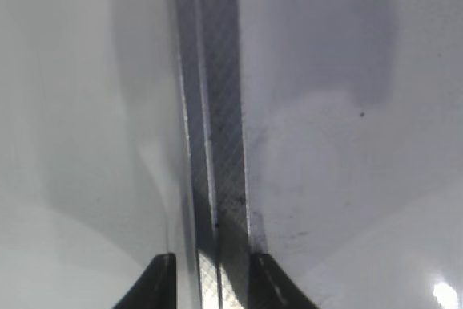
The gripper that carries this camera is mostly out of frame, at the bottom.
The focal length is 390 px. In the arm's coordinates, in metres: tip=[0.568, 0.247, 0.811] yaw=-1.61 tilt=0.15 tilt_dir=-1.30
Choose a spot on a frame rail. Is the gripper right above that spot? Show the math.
Frame rail: pixel (219, 160)
Spot straight below the gripper: (209, 273)
Error right in the picture ≈ 0.002 m
Error up in the picture ≈ 0.039 m
Picture right, in the arm's axes = (cos(yaw), sin(yaw)) = (cos(-1.61), sin(-1.61)) = (-0.039, -0.999)
Picture up, in the arm's axes = (-sin(yaw), cos(yaw)) = (0.999, -0.039)
Move = error right · picture right + error up · picture up = 0.002 · (-0.039, -0.999) + 0.039 · (0.999, -0.039) = (0.039, -0.004) m
New position = tip + move = (0.568, 0.247) + (0.039, -0.004) = (0.607, 0.243) m
Length of the move = √(0.039² + (-0.004)²) = 0.039 m
Lined up (within 0.02 m)? 0.039 ≥ 0.02, so no
